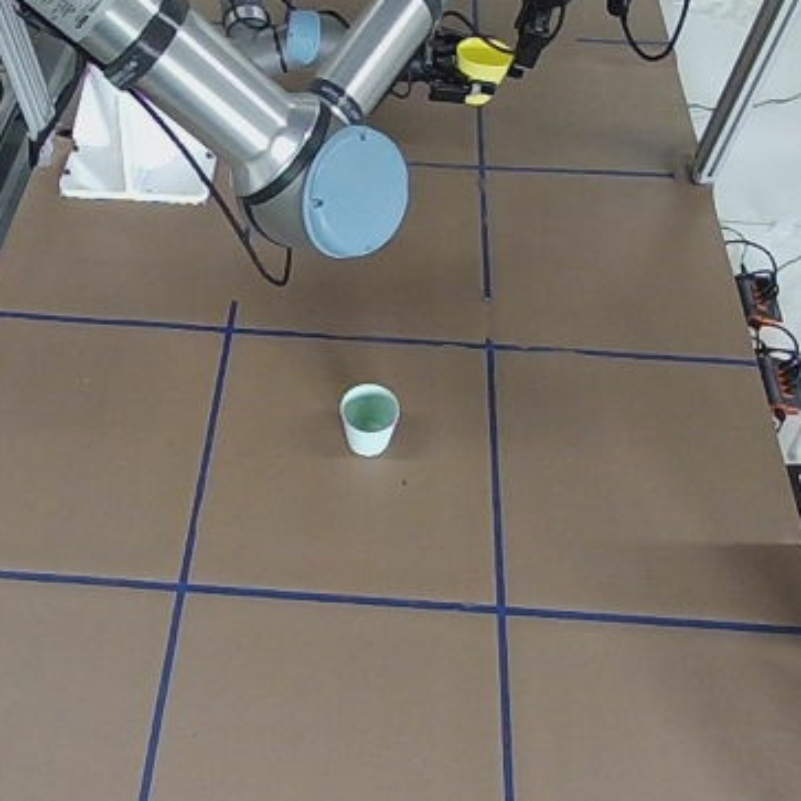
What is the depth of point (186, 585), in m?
1.02
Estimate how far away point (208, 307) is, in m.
1.27
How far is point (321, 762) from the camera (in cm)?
91.0
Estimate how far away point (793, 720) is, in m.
0.93
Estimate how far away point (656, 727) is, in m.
0.93
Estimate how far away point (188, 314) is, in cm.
126.9
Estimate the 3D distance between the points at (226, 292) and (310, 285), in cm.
13.4
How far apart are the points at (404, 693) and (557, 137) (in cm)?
103.1
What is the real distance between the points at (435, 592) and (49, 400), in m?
0.61
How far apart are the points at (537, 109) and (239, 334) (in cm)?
76.2
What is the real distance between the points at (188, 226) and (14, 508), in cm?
54.6
